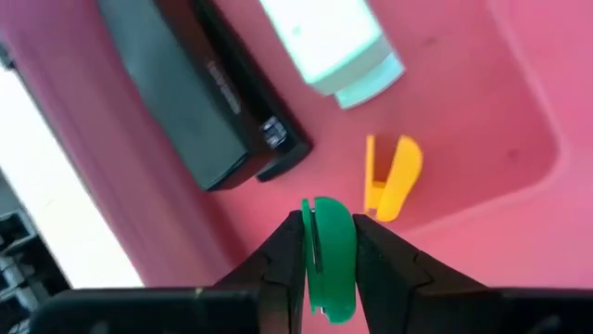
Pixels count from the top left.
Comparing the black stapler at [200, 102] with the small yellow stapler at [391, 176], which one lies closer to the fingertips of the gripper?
the small yellow stapler
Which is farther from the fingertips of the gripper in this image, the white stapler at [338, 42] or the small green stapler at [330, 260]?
the white stapler
